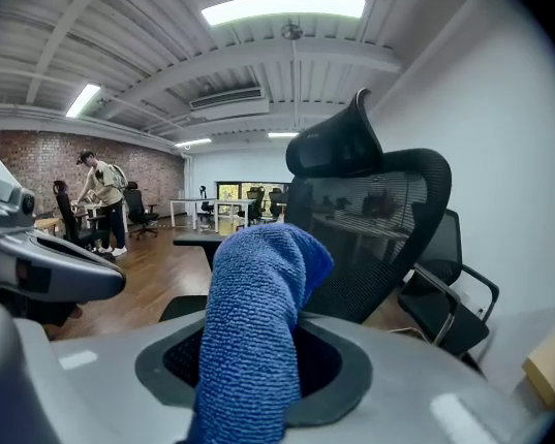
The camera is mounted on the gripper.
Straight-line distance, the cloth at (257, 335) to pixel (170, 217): 600 cm.
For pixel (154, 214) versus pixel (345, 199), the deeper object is pixel (154, 214).
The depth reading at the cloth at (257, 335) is 5 cm.
